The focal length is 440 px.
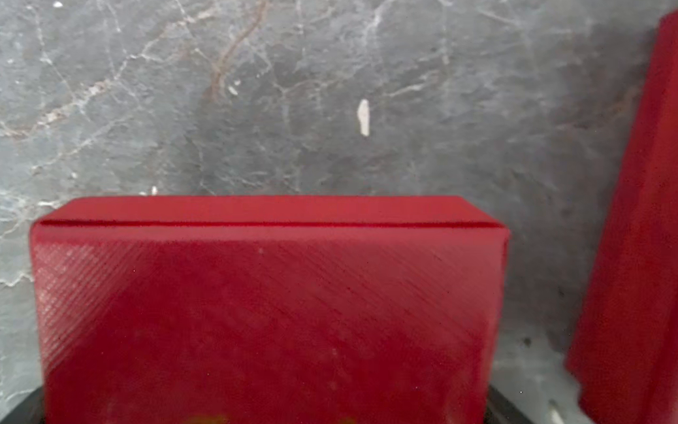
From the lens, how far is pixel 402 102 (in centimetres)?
11.6

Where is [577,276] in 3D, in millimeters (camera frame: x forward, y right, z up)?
(120, 55, -13)

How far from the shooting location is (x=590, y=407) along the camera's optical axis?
101 millimetres

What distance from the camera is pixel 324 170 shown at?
119 millimetres

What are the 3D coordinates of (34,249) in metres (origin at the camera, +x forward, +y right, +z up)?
(0.065, -0.049, -0.006)

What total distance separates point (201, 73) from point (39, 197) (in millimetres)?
62

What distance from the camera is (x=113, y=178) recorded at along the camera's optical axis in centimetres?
12.0

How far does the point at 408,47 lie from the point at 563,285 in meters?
0.066

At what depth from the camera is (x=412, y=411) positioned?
0.082 metres

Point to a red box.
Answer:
[258,306]

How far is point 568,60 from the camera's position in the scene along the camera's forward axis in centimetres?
11.5

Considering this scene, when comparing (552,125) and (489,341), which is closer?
(489,341)

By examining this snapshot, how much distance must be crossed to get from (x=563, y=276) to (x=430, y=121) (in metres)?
0.047

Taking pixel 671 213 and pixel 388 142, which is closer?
pixel 671 213

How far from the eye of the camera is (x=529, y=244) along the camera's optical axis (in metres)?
0.119

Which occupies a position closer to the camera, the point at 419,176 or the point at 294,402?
the point at 294,402

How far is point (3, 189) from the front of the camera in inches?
4.76

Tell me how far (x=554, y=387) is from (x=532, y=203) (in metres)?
0.042
